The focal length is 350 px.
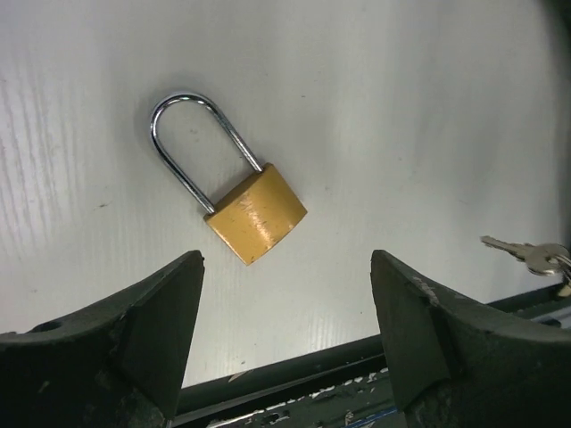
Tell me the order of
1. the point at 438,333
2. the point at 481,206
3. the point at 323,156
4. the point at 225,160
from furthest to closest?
the point at 481,206
the point at 323,156
the point at 225,160
the point at 438,333

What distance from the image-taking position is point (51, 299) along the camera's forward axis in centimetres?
20.2

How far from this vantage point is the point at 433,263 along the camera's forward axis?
0.34 m

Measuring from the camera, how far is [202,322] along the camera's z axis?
0.824 ft

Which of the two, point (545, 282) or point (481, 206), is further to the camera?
point (545, 282)

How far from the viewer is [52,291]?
0.660ft

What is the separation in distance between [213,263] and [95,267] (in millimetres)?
72

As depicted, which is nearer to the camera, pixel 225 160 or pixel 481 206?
pixel 225 160

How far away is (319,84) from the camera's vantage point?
23.4 centimetres

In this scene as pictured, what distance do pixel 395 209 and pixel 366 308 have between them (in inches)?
3.75

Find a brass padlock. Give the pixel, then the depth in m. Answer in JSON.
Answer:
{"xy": [257, 215], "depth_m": 0.224}

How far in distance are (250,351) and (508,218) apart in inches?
12.00

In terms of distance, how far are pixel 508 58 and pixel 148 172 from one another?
0.31 meters

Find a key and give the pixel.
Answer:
(526, 254)

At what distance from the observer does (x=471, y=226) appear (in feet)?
1.15

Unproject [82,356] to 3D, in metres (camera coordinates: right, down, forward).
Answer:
(-0.038, 0.026, 0.063)

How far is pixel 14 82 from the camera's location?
16.6 centimetres

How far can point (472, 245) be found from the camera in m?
0.36

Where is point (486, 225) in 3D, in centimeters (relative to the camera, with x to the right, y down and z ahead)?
(20.4, 1.2, 36.1)
